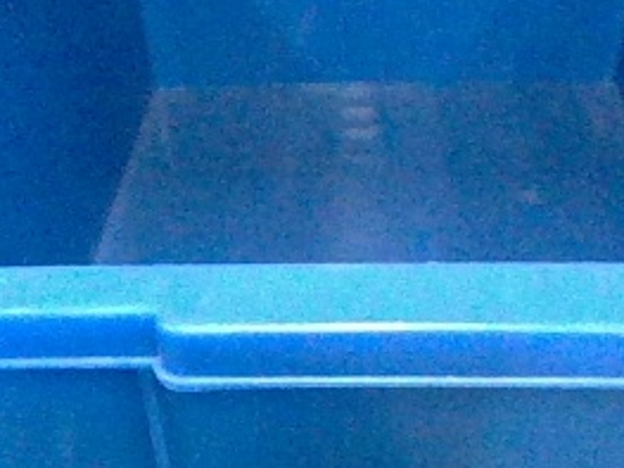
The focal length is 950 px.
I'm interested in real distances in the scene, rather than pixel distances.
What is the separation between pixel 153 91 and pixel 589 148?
0.29 meters

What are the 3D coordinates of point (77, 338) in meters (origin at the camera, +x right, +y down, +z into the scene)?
(-0.046, 0.020, 0.183)

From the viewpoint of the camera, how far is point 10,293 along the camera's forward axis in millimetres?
186

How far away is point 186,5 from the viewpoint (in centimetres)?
63.8

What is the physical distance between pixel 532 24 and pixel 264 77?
0.18 m

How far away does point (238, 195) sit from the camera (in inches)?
21.74

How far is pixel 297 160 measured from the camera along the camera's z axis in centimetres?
58.3

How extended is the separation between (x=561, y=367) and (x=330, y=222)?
357mm

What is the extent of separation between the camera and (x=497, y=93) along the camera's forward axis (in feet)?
2.12

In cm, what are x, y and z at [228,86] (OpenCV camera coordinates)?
(-5.6, -9.8, 66.2)

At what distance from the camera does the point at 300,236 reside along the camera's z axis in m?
0.52

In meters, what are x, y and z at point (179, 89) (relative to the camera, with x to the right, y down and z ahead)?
(-0.090, -0.097, 0.663)

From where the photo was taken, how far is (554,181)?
0.56 meters

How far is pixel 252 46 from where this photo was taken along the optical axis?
0.65 meters

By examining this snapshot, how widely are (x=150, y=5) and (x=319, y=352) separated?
50.4 cm

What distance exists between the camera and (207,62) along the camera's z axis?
0.66m
